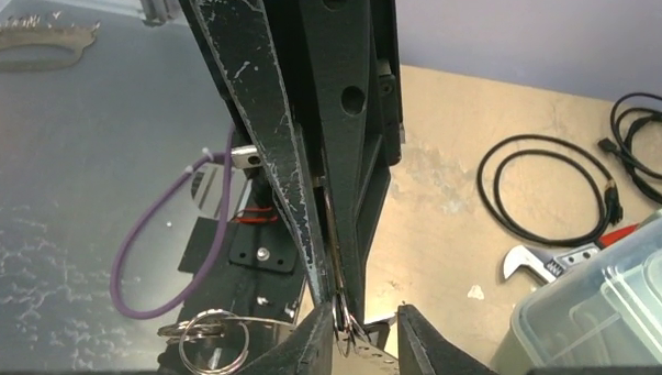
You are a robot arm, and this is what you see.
Between point (480, 143) and point (93, 361), the lens is nearest to point (93, 361).
Out of point (71, 52) and point (444, 202), closest to the camera is point (444, 202).
From where the picture was taken, point (290, 279) is about 19.5 in away.
The camera is separated from point (128, 254) by 20.0 in.
Along the camera's viewing axis, point (486, 277) is 19.7 in out.
The distance from point (480, 143) to point (128, 254) is 17.1 in.
